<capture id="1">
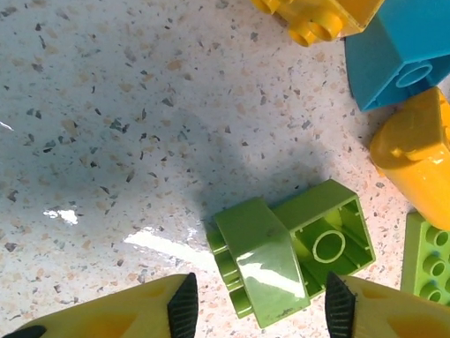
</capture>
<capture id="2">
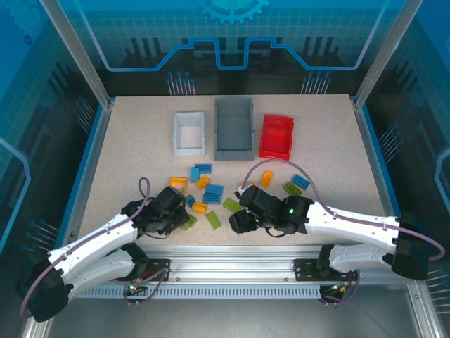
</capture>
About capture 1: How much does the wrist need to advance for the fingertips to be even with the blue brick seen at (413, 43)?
around 4.7 cm
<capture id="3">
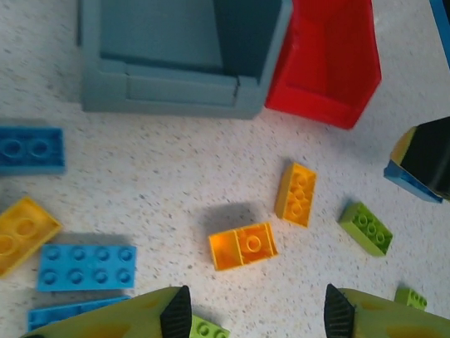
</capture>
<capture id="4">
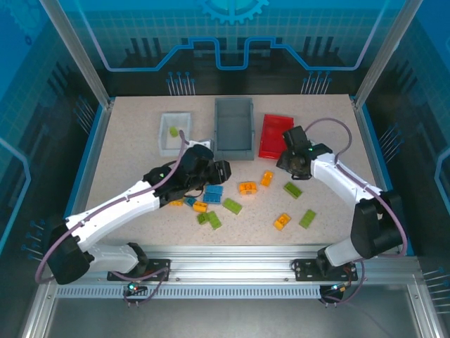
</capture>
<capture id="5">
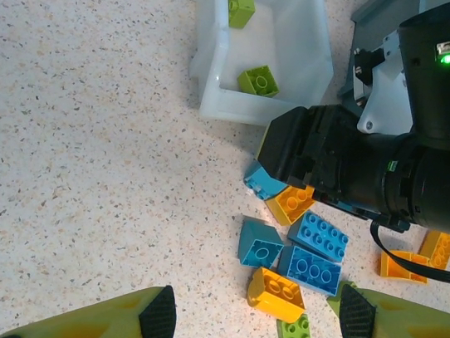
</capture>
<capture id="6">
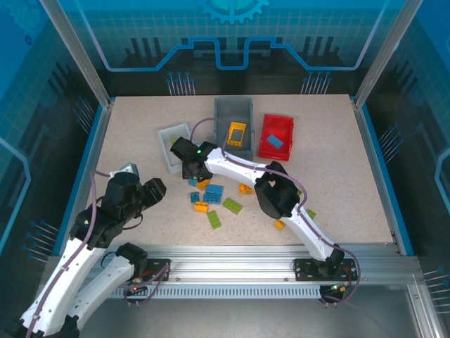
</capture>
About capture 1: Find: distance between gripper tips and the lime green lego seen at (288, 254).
around 1.9 cm
